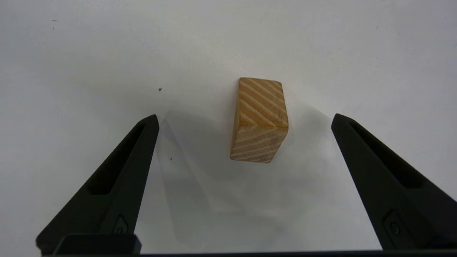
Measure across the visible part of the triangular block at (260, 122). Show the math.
True size ≈ 4.8 cm
Opposite edges: (256, 162), (266, 79)
Apparent size = √((266 - 256)² + (162 - 79)²) = 84 px
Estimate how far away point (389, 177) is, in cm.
7.9
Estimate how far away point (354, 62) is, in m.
0.14
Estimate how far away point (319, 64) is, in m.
0.14
